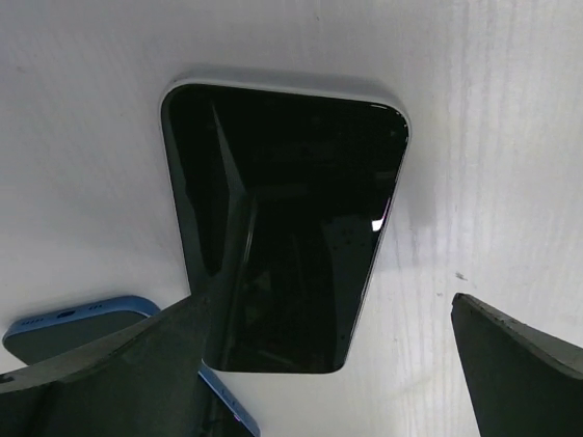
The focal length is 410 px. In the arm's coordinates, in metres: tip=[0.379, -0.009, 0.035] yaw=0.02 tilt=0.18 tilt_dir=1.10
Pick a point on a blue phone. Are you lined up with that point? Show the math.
Blue phone: pixel (72, 324)
Where the gripper would land: (327, 275)
Offset right in the picture ≈ -0.107 m
Offset up in the picture ≈ -0.021 m
Picture right, in the arm's axes = (cos(yaw), sin(yaw)) = (cos(0.02), sin(0.02)) = (1.000, 0.020)
Picture up, in the arm's axes = (-sin(yaw), cos(yaw)) = (-0.020, 1.000)
Move = offset right * picture right + offset up * picture up = -0.107 * (1.000, 0.020) + (-0.021) * (-0.020, 1.000) = (-0.107, -0.023) m
Goal = tip + move = (0.379, -0.009) + (-0.107, -0.023) = (0.272, -0.032) m
Distance to move = sqrt((-0.107)^2 + (-0.023)^2) = 0.109 m
Lined up (within 0.02 m)? 0.109 >= 0.02, so no
